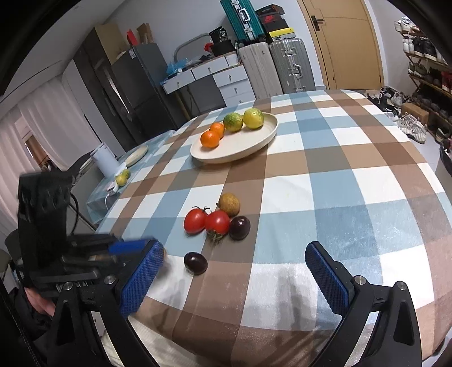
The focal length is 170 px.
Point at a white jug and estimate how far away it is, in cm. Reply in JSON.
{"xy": [104, 162], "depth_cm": 88.4}
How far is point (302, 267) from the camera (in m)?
0.14
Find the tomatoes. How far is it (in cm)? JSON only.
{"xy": [208, 221], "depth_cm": 18.9}
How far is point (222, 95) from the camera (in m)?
1.63
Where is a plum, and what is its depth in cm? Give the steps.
Location: (239, 227)
Edges: (229, 226), (249, 230)
Span in pixels = √((249 - 229)² + (230 - 226)²) = 20 px
Real span ≈ 2.2 cm
Distance = focal length × real span / span in pixels = 170 × 2.2 / 20 = 18.7 cm
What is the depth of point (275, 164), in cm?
25.9
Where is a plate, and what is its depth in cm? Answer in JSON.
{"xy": [254, 147], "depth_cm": 27.3}
